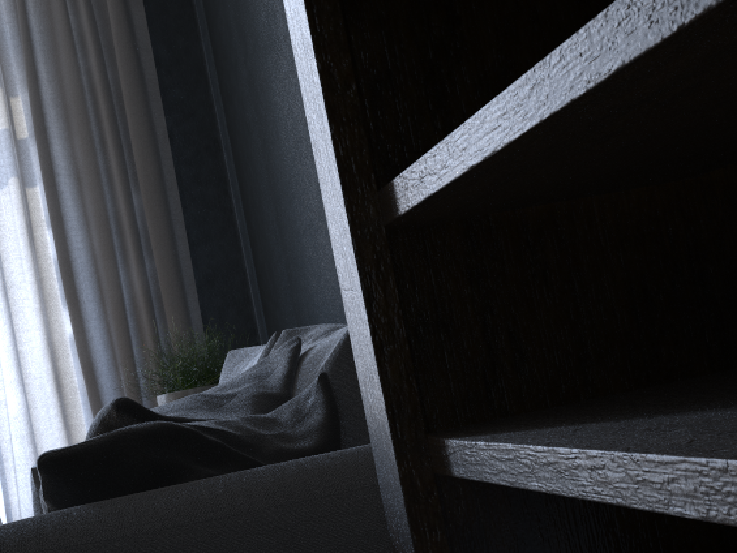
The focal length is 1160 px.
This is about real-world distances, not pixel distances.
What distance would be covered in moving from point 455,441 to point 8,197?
11.9 feet

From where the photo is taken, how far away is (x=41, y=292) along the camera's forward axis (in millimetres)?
4268

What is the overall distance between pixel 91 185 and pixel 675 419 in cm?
377

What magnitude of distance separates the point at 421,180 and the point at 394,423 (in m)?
0.24

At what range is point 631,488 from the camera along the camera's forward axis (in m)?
0.66

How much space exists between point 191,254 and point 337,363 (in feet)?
10.2

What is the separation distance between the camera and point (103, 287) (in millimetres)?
4326

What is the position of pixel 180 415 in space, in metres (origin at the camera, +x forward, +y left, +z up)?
(1.62, 0.27, -0.20)

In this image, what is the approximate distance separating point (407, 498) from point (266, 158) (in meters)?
2.83

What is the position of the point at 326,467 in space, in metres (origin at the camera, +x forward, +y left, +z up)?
(1.25, 0.05, -0.21)

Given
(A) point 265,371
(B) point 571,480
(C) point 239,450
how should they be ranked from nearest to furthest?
(B) point 571,480, (C) point 239,450, (A) point 265,371

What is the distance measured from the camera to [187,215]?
4.62 metres

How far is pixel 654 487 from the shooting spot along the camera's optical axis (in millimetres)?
638

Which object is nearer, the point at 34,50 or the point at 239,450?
the point at 239,450

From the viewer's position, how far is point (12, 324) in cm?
421

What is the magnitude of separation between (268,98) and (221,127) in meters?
1.11

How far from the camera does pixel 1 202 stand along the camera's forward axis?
4.26 metres

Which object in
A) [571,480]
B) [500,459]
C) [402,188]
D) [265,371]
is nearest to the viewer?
[571,480]

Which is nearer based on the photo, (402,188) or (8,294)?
(402,188)

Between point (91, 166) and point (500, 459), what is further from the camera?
point (91, 166)

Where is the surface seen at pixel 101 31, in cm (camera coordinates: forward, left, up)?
(447, 104, 95)

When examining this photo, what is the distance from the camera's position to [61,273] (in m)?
4.27

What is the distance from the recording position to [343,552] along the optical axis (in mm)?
1171
